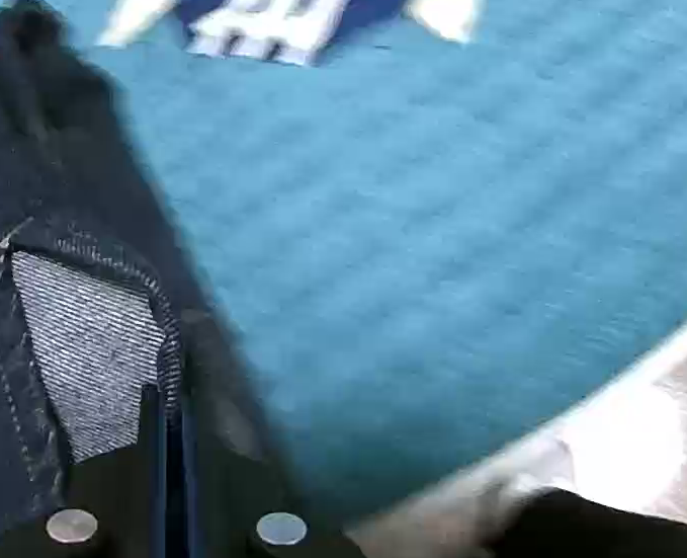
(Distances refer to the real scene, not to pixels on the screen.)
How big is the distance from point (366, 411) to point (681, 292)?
112 millimetres

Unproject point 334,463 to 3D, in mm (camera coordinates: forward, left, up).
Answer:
(202, 1, -60)

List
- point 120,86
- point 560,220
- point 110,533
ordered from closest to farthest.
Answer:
point 110,533 → point 560,220 → point 120,86

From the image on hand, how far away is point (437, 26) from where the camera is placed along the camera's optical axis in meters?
0.23

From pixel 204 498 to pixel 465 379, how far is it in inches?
5.11

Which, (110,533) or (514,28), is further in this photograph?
(514,28)

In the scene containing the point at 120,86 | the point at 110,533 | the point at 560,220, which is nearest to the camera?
the point at 110,533

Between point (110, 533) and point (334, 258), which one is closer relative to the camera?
point (110, 533)

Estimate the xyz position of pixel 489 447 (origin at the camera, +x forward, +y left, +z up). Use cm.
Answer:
(20.1, -5.0, -5.4)

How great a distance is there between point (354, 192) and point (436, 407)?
0.08m

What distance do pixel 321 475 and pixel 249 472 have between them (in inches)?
4.63

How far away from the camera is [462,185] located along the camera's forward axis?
211mm

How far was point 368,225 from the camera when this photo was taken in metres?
0.22

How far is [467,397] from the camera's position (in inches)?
7.83

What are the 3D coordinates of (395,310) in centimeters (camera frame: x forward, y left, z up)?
(20.6, -1.7, -1.0)

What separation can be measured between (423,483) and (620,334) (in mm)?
80

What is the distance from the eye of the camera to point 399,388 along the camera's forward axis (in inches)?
7.93

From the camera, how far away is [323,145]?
23.1 cm

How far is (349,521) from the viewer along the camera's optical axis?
0.20 m

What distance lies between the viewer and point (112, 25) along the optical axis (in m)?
0.30

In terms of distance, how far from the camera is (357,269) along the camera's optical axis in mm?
212

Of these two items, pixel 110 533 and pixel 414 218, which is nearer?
pixel 110 533
